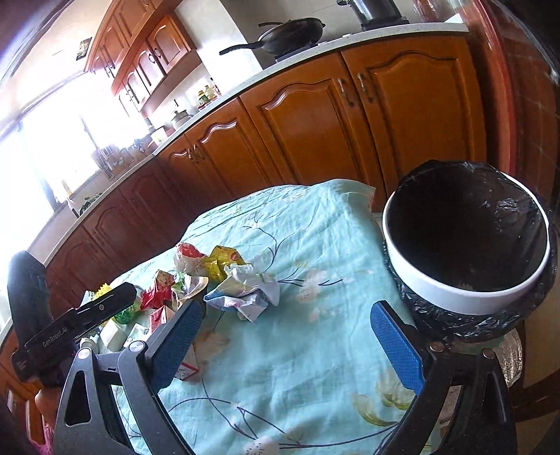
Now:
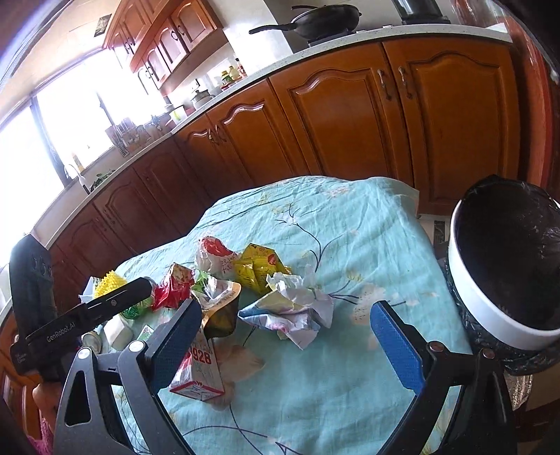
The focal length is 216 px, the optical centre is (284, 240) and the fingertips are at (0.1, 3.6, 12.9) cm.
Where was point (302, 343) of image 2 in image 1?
[251, 316]
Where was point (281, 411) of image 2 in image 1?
[241, 379]
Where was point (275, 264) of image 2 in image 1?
[236, 260]
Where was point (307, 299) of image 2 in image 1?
[255, 281]
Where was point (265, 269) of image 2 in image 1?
[226, 263]
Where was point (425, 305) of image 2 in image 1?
[360, 281]
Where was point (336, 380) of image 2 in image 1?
[284, 349]
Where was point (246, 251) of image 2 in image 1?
[214, 251]
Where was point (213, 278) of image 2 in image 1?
[188, 276]
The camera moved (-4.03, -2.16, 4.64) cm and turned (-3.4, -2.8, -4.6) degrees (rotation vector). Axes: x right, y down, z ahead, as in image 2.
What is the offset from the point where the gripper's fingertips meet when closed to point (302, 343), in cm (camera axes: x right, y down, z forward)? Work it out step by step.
Same point in image 1: (251, 316)
Lens distortion: too large to triangulate
Depth ~ 15.3 cm
Right of the camera ~ 1.4 cm
Down from the camera ~ 7.9 cm
From the fingertips = (right, down, depth) - fingertips = (1.4, 7.9, 15.3) - (0.1, 3.6, 12.9) = (1.3, 4.3, 2.4) cm
If I closed now, would that point be between the fingertips? no
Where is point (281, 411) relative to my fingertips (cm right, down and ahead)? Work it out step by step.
Same point in image 1: (241, 379)
Lens distortion: too large to triangulate
Depth ~ 13.5 cm
Right of the camera ~ -0.2 cm
Down from the camera ~ 13.9 cm
From the fingertips = (right, down, depth) - fingertips = (-0.2, 13.9, 13.5) - (0.1, 3.6, 12.9) = (-0.3, 10.3, 0.6) cm
If I closed now, would that point be between the fingertips? no
